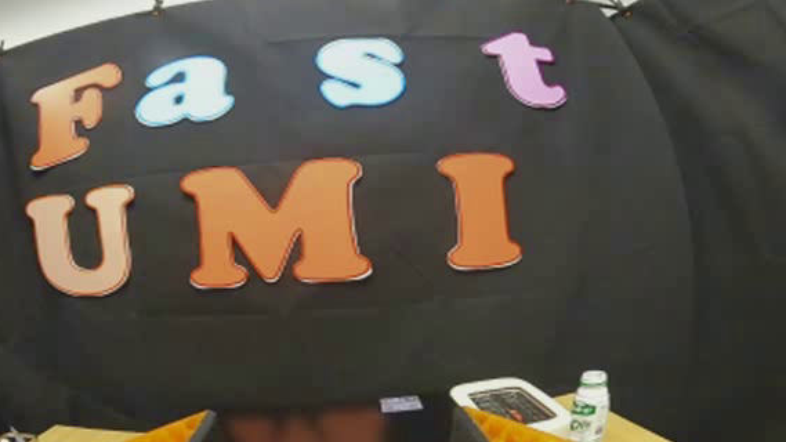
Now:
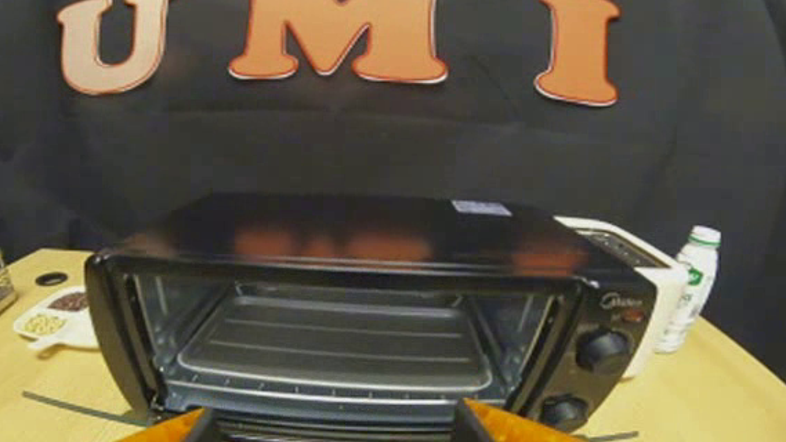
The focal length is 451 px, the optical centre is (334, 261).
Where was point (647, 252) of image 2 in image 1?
[542, 402]
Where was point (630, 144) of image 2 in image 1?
[540, 290]
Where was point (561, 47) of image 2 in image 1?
[465, 219]
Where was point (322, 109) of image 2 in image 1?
[274, 312]
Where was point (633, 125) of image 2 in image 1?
[540, 272]
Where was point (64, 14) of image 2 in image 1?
[32, 208]
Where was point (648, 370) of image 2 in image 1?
out of view
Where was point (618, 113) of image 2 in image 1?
[525, 267]
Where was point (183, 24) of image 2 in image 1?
[142, 232]
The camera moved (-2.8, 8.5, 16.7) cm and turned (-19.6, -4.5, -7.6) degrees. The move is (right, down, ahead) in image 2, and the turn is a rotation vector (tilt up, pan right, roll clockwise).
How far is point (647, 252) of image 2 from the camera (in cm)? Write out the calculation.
Same point in image 1: (542, 402)
Lens distortion: too large to triangulate
Estimated depth ≈ 40.8 cm
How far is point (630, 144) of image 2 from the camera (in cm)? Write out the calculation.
Same point in image 1: (540, 290)
Lens distortion: too large to triangulate
Estimated depth ≈ 70.0 cm
